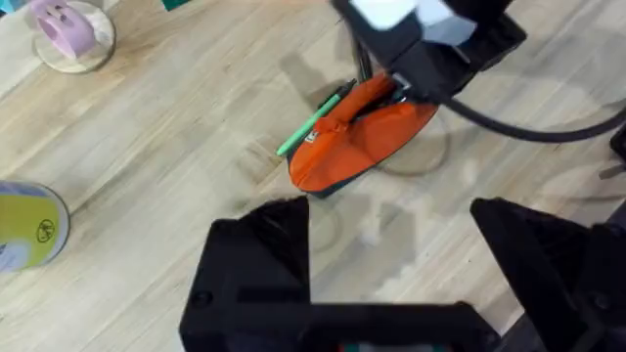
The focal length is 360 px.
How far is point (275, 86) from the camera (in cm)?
48.3
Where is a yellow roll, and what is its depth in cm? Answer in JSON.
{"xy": [28, 235], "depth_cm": 38.2}
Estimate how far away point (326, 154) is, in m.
0.385
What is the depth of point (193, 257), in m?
0.453
